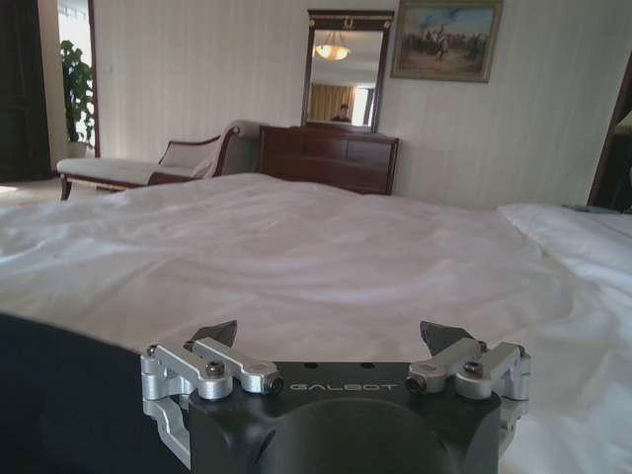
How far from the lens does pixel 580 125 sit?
3059 mm

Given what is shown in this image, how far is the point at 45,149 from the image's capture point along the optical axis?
4.568 metres

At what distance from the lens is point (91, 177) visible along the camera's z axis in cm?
350.8

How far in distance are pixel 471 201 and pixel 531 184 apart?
49.4cm

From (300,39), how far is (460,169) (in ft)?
6.071

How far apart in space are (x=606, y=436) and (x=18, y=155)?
5447 mm

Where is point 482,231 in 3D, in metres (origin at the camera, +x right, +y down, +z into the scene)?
(0.464, -0.022, 1.054)

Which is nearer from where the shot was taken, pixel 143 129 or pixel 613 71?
pixel 613 71

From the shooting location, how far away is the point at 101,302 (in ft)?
1.507

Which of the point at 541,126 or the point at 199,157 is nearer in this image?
the point at 541,126

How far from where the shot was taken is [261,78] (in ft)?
12.024

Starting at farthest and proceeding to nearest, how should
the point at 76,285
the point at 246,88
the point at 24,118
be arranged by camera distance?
1. the point at 24,118
2. the point at 246,88
3. the point at 76,285

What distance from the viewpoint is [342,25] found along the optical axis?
3317mm

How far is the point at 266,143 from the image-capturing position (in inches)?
130.69

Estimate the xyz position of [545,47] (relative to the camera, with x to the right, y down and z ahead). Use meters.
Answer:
(1.828, -1.503, 3.009)

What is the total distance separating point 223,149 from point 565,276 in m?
2.783

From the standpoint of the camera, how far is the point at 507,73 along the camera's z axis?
312.0 centimetres

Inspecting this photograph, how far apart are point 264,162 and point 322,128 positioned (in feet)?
1.899

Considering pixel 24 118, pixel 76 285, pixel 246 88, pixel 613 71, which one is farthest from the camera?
pixel 24 118

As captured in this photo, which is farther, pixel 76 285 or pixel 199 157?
pixel 199 157

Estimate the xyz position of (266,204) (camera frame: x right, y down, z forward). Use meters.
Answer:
(-0.133, -0.101, 1.125)

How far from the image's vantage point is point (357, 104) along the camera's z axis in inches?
136.50

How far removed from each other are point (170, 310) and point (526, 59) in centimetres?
355.0
